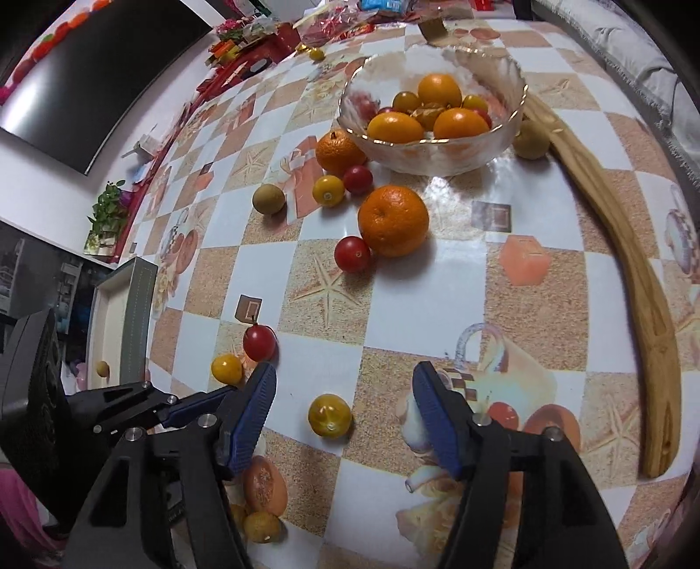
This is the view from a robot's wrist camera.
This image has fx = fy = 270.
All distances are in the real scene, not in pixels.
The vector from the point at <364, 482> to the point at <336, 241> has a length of 14.9 cm.
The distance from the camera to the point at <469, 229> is 13.7 cm.
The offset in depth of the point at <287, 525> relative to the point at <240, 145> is -14.4 cm.
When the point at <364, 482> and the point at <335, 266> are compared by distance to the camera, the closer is the point at <364, 482>.
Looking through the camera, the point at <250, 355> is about 16.3 cm away.
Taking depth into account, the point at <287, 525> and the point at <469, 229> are 22.4 cm apart.
